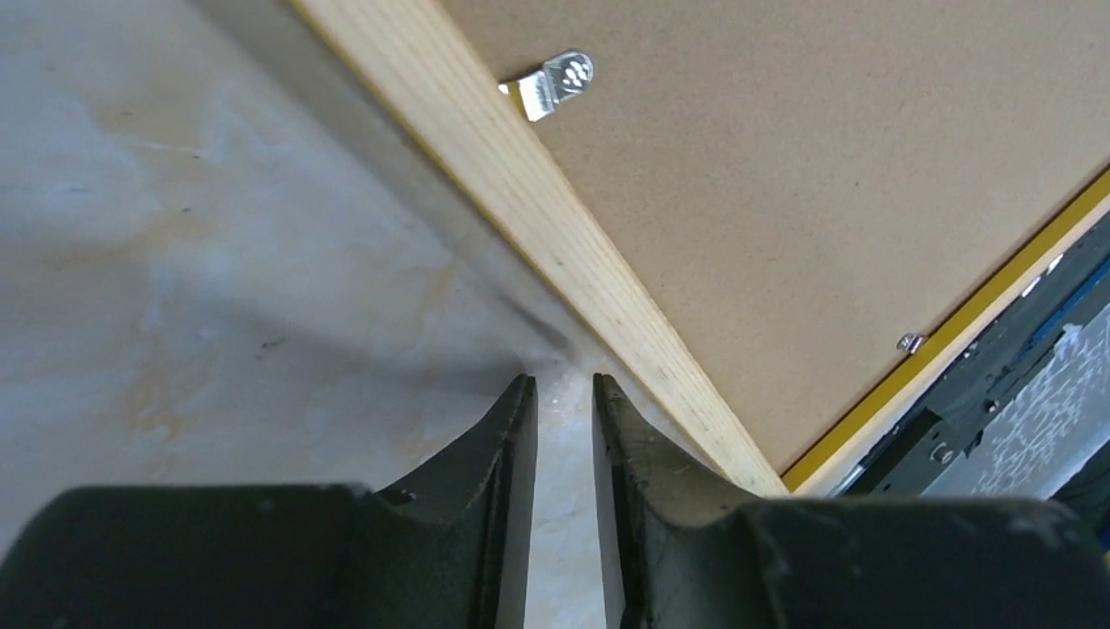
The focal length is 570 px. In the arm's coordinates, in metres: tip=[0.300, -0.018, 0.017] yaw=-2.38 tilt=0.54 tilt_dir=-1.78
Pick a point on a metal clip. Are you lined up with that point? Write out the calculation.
Metal clip: at (560, 79)
Spot straight below the gripper: (552, 371)
Offset right in the image ≈ -0.003 m
Offset up in the image ≈ 0.078 m
Image right, in the arm's axes = (cos(yaw), sin(yaw)) = (cos(-2.38), sin(-2.38)) = (-0.724, -0.690)
Image up, in the arm's axes = (-sin(yaw), cos(yaw)) = (0.690, -0.724)
Move = offset right × image right + offset up × image up = -0.003 × (-0.724, -0.690) + 0.078 × (0.690, -0.724) = (0.056, -0.054) m
Target = tip + move = (0.300, -0.018) + (0.056, -0.054) = (0.356, -0.072) m
Length of the move = √(0.056² + (-0.054)²) = 0.078 m
Lined up (within 0.02 m)? 0.078 ≥ 0.02, so no
